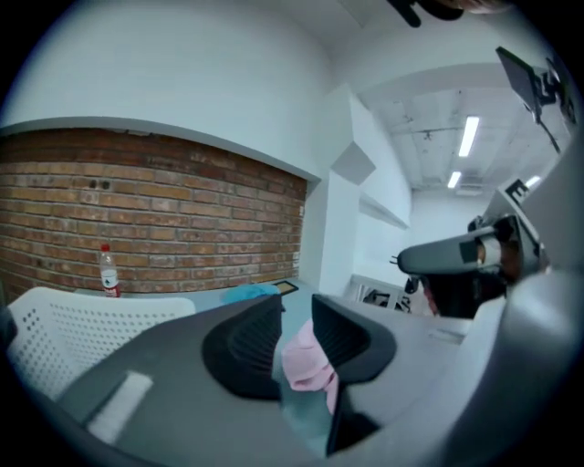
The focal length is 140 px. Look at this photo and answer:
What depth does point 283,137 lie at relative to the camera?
2.060ft

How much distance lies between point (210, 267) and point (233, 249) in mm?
141

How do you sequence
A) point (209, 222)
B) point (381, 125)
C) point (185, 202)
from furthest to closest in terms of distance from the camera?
1. point (381, 125)
2. point (209, 222)
3. point (185, 202)

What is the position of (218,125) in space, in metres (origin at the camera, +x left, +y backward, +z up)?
(0.295, -0.429, 0.405)

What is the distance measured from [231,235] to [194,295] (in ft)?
1.087

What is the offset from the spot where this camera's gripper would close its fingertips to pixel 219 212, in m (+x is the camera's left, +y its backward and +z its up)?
(0.354, -0.487, 0.127)

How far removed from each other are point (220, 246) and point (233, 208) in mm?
196

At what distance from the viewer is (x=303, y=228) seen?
3.083ft

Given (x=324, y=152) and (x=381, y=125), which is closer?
(x=324, y=152)

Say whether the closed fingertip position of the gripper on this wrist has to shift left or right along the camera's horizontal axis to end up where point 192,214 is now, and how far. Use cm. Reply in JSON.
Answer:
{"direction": "left", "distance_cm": 44.6}

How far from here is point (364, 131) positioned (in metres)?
0.768

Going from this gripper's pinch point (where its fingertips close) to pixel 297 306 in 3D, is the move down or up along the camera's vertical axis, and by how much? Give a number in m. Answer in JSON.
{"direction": "down", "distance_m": 0.294}

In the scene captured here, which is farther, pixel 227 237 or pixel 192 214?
pixel 227 237

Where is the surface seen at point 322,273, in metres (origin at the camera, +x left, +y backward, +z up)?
(-0.178, -0.809, -0.278)

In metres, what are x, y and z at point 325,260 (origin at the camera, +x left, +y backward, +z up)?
(-0.194, -0.815, -0.199)

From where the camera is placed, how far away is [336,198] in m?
0.845

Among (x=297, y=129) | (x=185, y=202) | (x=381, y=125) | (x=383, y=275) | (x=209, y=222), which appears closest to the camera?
(x=185, y=202)

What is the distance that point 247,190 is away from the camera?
2.225 feet

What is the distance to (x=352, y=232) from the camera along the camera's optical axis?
1.000m

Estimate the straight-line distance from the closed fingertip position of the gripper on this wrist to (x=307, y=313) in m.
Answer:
0.511

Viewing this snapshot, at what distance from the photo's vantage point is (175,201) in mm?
470

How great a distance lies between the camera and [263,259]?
764mm

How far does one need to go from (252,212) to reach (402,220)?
3.547 meters

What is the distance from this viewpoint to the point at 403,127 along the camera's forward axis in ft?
5.655

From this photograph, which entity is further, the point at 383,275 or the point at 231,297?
the point at 383,275

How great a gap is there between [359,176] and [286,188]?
56.7 centimetres

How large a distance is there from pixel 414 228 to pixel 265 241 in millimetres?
5330
